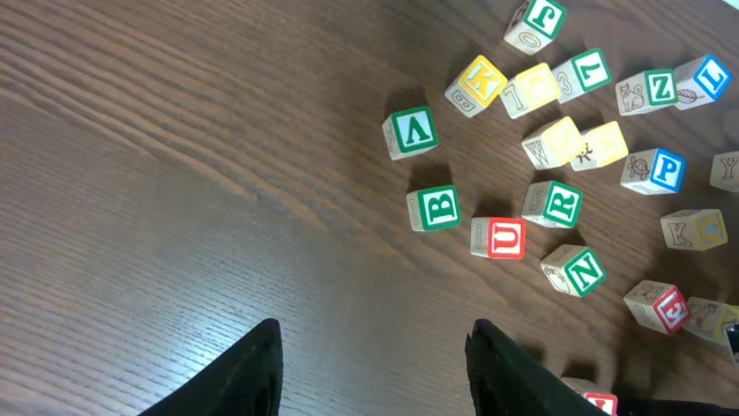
Which of these is nearer to the robot's fingertips: the block seen at 480,81 or the wooden cube seen at 655,302? The block
